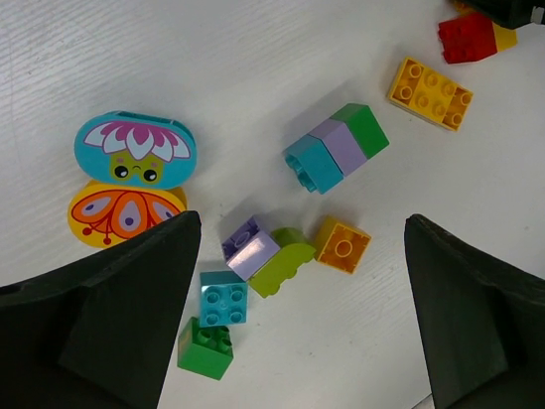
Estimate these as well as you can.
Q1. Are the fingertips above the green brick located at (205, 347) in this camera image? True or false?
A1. True.

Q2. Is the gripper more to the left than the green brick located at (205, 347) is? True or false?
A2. False

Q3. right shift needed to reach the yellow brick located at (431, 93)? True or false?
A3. True

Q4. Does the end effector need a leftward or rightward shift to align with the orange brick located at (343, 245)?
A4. The answer is right.

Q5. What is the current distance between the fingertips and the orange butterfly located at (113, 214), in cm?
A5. 12.5 cm away.

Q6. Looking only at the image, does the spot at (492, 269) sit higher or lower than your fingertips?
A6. In the image, the spot at (492, 269) appears lower than the fingertips.

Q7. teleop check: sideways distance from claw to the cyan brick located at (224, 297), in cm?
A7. It comes to 5.4 cm left.

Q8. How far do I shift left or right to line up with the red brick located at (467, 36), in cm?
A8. 11.3 cm right.

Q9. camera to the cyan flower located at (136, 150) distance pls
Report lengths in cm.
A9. Roughly 21.2 cm from the viewpoint.

